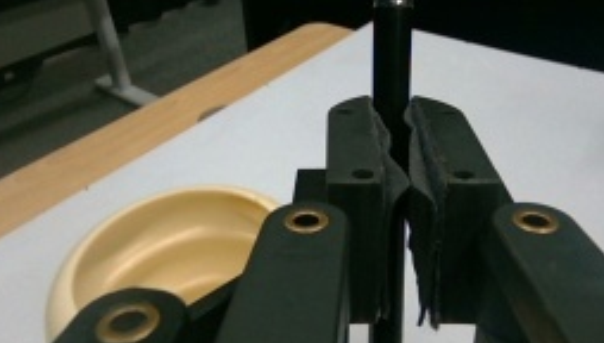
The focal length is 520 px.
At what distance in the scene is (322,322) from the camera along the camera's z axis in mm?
58

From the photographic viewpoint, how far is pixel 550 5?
0.68 metres

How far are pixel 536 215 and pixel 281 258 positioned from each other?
3.9 cm

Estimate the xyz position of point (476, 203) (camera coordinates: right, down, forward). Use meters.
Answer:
(0.028, 0.005, 0.079)

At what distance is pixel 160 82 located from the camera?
200.3 cm

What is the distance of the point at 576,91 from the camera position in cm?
47.0

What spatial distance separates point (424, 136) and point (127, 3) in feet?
8.14

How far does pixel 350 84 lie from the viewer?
1.672 feet

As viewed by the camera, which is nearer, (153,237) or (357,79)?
(153,237)

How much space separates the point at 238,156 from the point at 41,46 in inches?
61.37

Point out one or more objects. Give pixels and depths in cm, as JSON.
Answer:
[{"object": "cup", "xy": [162, 251], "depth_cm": 24.7}, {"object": "brush", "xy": [393, 34], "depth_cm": 10.2}]

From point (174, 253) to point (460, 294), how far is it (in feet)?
0.62

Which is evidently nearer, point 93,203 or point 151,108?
point 93,203

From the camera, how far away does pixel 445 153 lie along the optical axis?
8.8 cm

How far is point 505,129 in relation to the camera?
42.6cm

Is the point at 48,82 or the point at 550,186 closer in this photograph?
the point at 550,186

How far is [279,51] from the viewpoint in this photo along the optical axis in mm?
632

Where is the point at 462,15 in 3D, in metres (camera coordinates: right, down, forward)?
(0.258, -0.250, 0.799)
